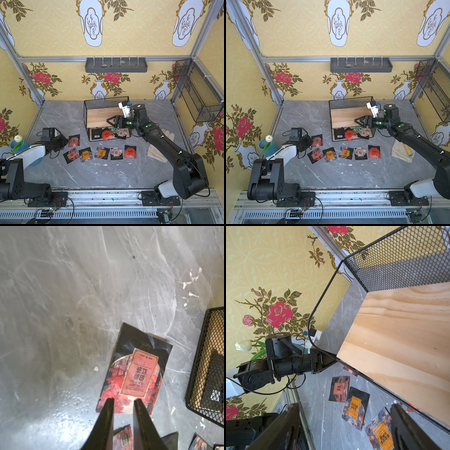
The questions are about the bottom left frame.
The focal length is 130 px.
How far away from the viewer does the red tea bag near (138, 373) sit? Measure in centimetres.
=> about 14.5 centimetres
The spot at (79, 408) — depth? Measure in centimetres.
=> about 12.0 centimetres
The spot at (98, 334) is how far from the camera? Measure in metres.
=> about 0.123 metres
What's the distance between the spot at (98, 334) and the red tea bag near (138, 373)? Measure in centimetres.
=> about 6.4 centimetres
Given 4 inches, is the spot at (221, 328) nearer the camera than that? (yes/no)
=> no
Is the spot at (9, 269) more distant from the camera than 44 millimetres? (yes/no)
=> yes
